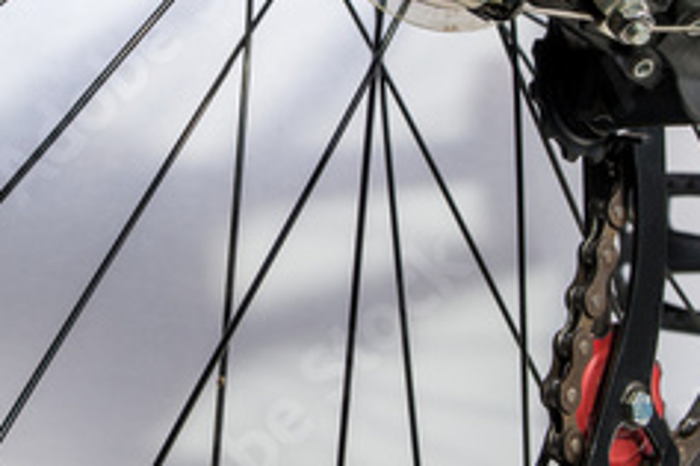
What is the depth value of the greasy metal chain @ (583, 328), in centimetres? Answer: About 57.3 centimeters.
